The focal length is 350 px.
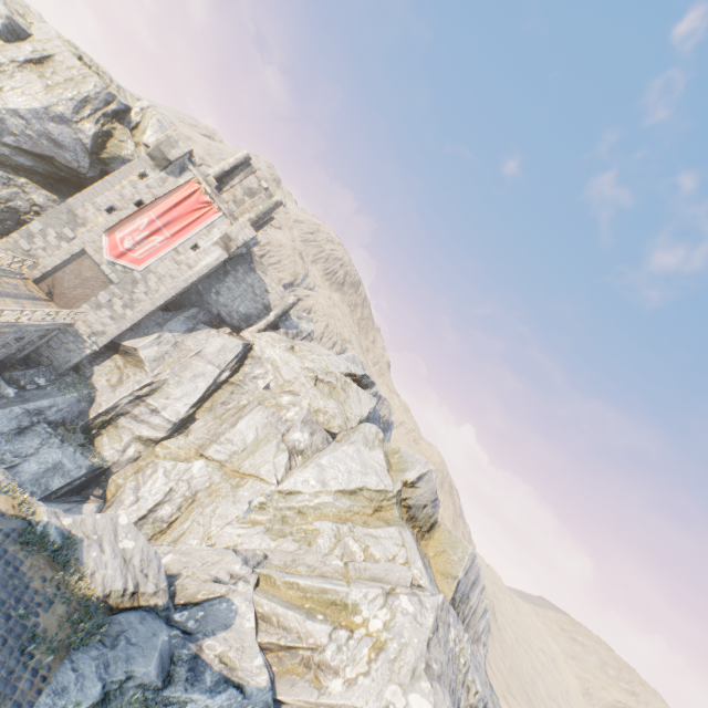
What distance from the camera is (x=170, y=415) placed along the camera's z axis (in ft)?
84.3

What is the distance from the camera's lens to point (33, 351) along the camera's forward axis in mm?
25047

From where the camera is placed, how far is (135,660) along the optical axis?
9.48 meters

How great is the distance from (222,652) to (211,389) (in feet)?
63.1

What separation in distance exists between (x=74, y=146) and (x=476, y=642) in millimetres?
47888

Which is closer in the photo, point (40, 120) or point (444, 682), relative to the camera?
point (444, 682)

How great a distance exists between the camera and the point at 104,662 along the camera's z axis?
9102 mm

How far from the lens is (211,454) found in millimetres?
22953

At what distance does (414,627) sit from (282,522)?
29.5ft

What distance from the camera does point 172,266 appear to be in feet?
90.5

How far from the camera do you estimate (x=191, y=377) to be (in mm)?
27672

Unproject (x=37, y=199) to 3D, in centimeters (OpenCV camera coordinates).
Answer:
(-2265, -1103, 2530)

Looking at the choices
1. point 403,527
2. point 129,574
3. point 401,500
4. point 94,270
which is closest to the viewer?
point 129,574

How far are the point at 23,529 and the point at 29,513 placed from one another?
22.1 inches

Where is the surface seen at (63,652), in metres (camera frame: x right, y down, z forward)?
(-7.23, 7.42, 8.81)

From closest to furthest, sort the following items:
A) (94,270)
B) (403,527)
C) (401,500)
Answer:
(403,527), (401,500), (94,270)

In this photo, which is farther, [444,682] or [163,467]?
[163,467]

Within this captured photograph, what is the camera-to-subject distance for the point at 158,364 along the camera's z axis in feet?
89.9

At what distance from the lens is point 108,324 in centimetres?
2648

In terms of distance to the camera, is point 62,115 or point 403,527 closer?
point 403,527

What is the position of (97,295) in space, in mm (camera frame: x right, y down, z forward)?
(-18855, -4276, 26062)

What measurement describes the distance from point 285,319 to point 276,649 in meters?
27.0

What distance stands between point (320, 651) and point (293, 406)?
16257 mm
